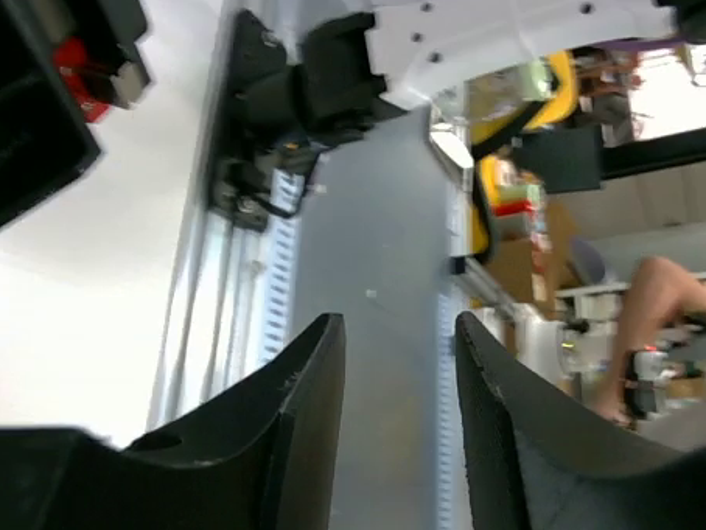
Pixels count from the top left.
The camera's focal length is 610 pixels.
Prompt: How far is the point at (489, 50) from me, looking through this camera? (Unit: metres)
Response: I'd estimate 0.399 metres.

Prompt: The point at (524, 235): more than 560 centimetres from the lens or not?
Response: No

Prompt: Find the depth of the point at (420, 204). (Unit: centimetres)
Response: It's 85.9 centimetres away.

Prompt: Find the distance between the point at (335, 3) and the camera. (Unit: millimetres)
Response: Maybe 726 millimetres.

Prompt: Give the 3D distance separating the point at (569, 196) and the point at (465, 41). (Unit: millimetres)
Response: Looks like 4680 millimetres.

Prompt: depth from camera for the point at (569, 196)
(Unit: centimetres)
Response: Its depth is about 475.7 centimetres.

